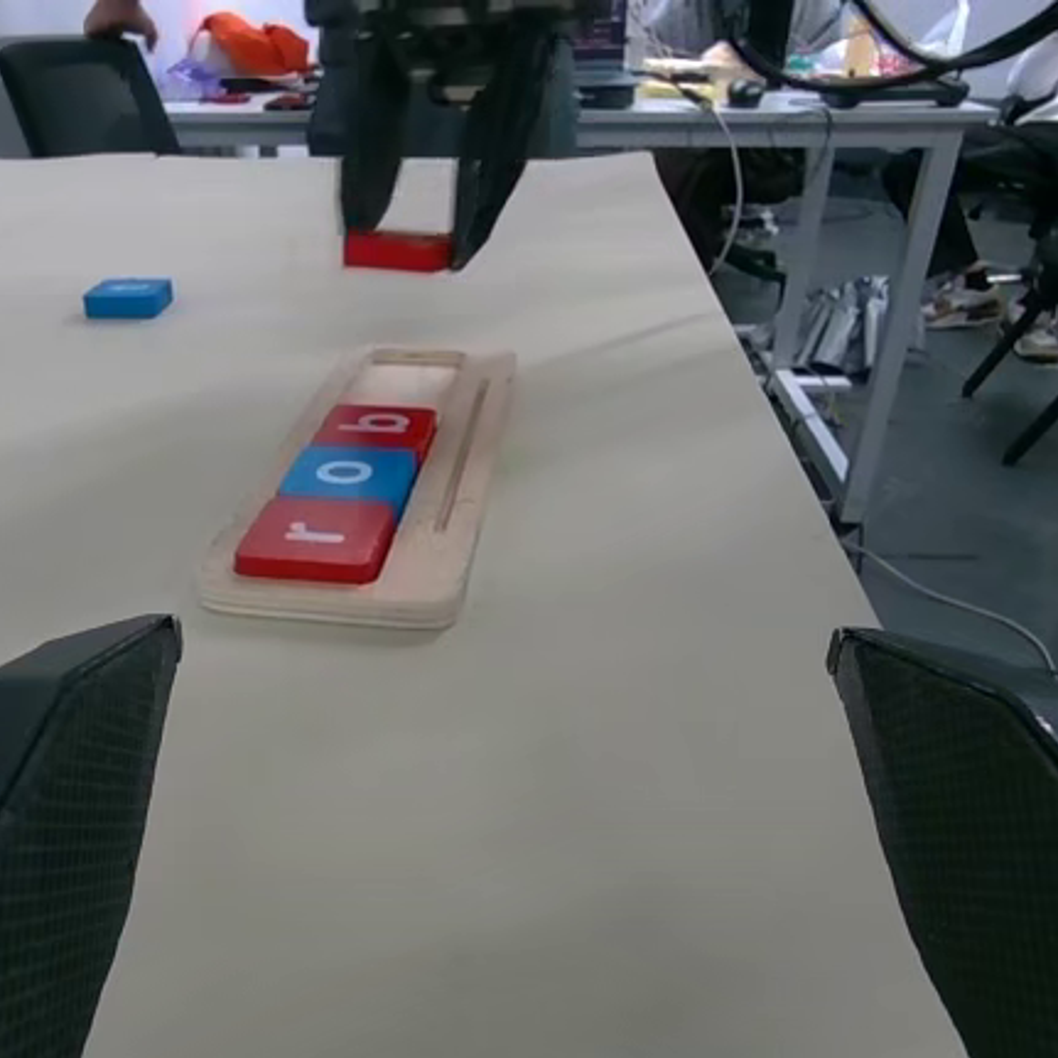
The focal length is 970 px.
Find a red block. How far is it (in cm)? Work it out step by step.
Position in the image: (298, 538)
Opposite edges: (247, 536), (390, 544)
Span in pixels = √((390 - 247)² + (544 - 536)²) = 143 px
True span ≈ 3.1 cm
Distance = focal length × true span / span in pixels = 970 × 3.1 / 143 = 21.0 cm
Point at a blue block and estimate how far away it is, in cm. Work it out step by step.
Position in the image: (330, 472)
Opposite edges: (294, 464), (413, 483)
Span in pixels = √((413 - 294)² + (483 - 464)²) = 121 px
True span ≈ 3.1 cm
Distance = focal length × true span / span in pixels = 970 × 3.1 / 121 = 24.9 cm
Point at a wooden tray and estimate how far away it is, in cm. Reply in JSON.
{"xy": [418, 595], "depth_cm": 19.7}
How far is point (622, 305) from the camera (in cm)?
38.1
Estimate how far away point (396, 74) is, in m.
0.288
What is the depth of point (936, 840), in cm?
8.1
